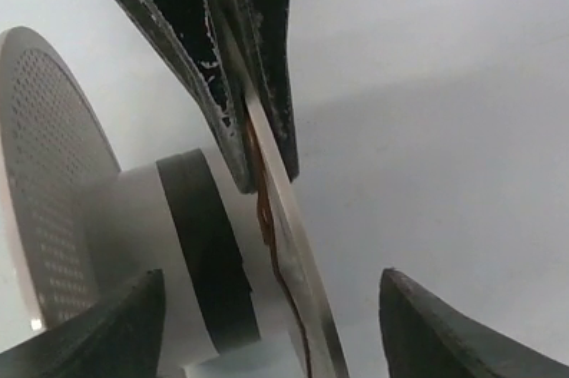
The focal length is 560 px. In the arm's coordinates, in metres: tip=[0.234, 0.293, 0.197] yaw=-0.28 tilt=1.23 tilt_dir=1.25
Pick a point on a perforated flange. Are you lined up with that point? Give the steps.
Perforated flange: at (49, 145)
Spot straight below the gripper: (256, 302)
Error right in the picture ~ -0.066 m
Error up in the picture ~ 0.040 m
Picture right, in the arm's axes = (cos(yaw), sin(yaw)) = (cos(-0.28), sin(-0.28)) = (0.961, -0.276)
Picture up, in the arm's axes = (-sin(yaw), cos(yaw)) = (0.276, 0.961)
Move = error right * picture right + error up * picture up = -0.066 * (0.961, -0.276) + 0.040 * (0.276, 0.961) = (-0.052, 0.057) m
Target = tip + move = (0.234, 0.293) + (-0.052, 0.057) = (0.182, 0.350) m
Length of the move = sqrt((-0.052)**2 + 0.057**2) = 0.077 m
Lined up (within 0.02 m)? 0.077 >= 0.02, so no
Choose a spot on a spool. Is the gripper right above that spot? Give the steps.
Spool: at (91, 224)
Spot straight below the gripper: (256, 302)
Error right in the picture ~ -0.055 m
Error up in the picture ~ 0.022 m
Picture right, in the arm's axes = (cos(yaw), sin(yaw)) = (cos(-0.28), sin(-0.28)) = (0.961, -0.276)
Picture up, in the arm's axes = (-sin(yaw), cos(yaw)) = (0.276, 0.961)
Move = error right * picture right + error up * picture up = -0.055 * (0.961, -0.276) + 0.022 * (0.276, 0.961) = (-0.047, 0.036) m
Target = tip + move = (0.234, 0.293) + (-0.047, 0.036) = (0.187, 0.329) m
Length of the move = sqrt((-0.047)**2 + 0.036**2) = 0.059 m
Lined up (within 0.02 m)? 0.059 >= 0.02, so no
